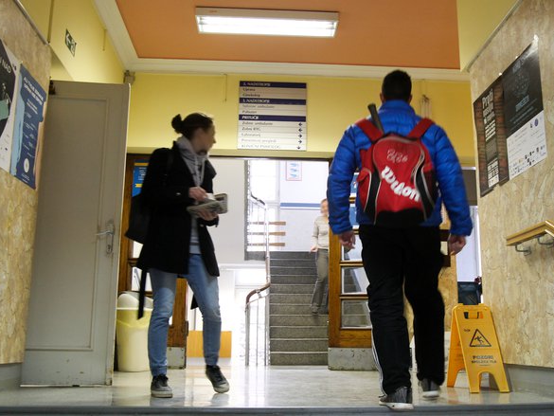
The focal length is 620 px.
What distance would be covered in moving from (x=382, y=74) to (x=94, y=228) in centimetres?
370

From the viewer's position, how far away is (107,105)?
172 inches

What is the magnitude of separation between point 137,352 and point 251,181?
7.14 metres

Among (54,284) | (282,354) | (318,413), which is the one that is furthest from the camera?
(282,354)

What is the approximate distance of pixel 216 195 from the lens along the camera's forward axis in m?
3.27

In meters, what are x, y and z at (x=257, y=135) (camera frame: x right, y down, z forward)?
(-0.21, -0.75, 6.39)

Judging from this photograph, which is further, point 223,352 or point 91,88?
point 223,352

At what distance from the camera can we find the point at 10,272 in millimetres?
3734

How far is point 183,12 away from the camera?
5.54 metres

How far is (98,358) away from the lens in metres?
4.06

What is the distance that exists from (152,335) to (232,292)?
10.5 meters

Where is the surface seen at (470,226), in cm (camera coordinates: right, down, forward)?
(84, 8, 268)

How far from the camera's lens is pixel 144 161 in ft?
20.8

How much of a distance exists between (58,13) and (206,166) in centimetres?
194

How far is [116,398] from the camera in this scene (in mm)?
3091

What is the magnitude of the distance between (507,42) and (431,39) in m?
2.14

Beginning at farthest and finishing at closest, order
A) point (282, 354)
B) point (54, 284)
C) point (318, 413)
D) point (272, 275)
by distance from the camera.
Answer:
1. point (272, 275)
2. point (282, 354)
3. point (54, 284)
4. point (318, 413)

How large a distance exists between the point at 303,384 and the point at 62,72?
2.90 meters

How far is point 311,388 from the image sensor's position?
379cm

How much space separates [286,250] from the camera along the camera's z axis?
12196 millimetres

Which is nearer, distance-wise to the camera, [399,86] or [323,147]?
[399,86]

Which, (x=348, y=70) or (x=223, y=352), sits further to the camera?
(x=223, y=352)

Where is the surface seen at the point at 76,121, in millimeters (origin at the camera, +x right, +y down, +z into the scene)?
(-1417, -608, 4354)
